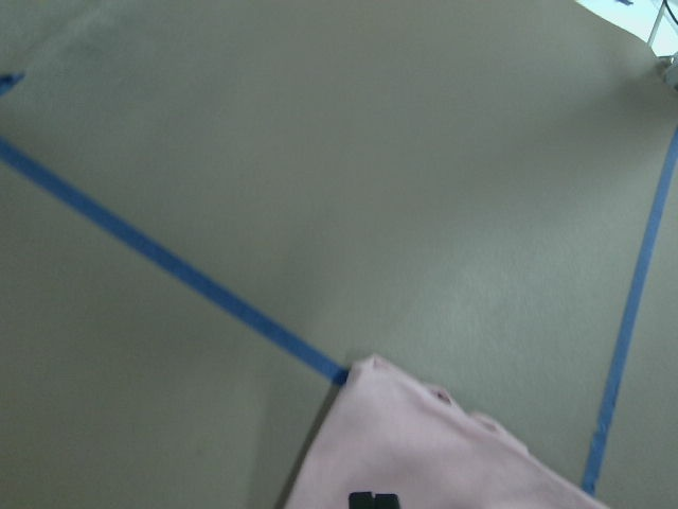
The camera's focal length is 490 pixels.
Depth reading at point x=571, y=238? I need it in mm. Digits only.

351

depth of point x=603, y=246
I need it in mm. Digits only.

357

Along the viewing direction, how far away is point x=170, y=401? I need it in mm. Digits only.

244

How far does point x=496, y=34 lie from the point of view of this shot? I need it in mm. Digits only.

398

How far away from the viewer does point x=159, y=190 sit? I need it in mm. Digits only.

277

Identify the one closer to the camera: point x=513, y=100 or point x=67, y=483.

point x=67, y=483

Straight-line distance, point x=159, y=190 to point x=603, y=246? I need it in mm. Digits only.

305

